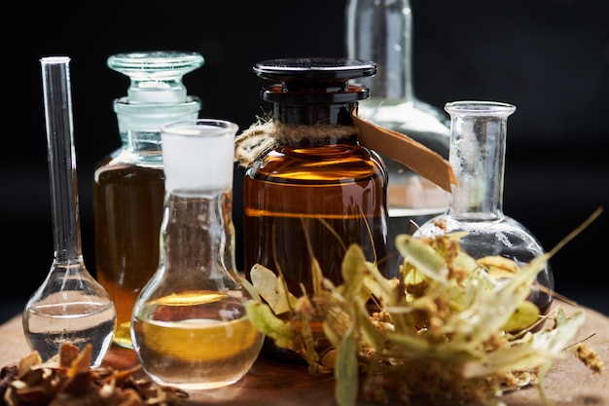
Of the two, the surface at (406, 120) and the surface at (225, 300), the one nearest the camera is the surface at (225, 300).
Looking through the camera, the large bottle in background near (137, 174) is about seven hundred forty-six millimetres away.
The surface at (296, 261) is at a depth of seven hundred fifteen millimetres.
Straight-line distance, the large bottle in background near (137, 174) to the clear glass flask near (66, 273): sixty millimetres.
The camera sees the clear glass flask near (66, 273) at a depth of seven hundred twenty-two millimetres.
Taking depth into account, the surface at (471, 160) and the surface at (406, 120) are one hundred thirty-seven millimetres apart.
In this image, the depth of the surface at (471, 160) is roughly seven hundred twenty-nine millimetres.
